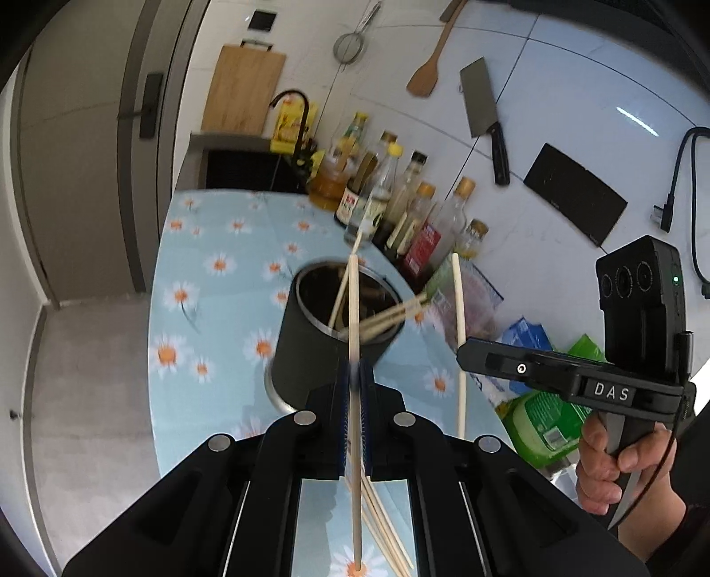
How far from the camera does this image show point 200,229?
0.478 metres

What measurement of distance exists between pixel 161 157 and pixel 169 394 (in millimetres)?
1046

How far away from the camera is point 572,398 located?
95 mm

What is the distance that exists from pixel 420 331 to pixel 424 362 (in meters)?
0.066

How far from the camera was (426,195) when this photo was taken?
0.513 metres

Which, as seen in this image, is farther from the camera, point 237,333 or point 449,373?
point 449,373

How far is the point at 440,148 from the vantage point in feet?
1.705

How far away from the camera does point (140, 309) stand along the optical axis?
1158mm

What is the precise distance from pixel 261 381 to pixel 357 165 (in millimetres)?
593

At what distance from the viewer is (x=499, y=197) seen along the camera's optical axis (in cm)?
42.5

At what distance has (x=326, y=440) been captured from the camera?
0.075 metres

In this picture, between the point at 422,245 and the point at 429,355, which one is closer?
the point at 429,355

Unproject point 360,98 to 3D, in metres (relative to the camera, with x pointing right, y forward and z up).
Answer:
(0.014, 0.739, 0.659)

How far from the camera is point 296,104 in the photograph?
85.6 cm

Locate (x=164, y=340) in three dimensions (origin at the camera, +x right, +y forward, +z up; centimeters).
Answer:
(-25.5, 29.6, -5.8)

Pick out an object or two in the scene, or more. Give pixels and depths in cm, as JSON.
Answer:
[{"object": "cleaver", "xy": [484, 115], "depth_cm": 39.7}, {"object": "green packet", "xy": [545, 421], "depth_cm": 32.1}, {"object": "black utensil cup", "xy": [311, 351], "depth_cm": 22.3}, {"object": "chopstick", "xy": [353, 310], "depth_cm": 13.2}]

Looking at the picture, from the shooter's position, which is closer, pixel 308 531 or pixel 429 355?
pixel 308 531

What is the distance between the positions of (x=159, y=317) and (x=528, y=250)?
0.583m
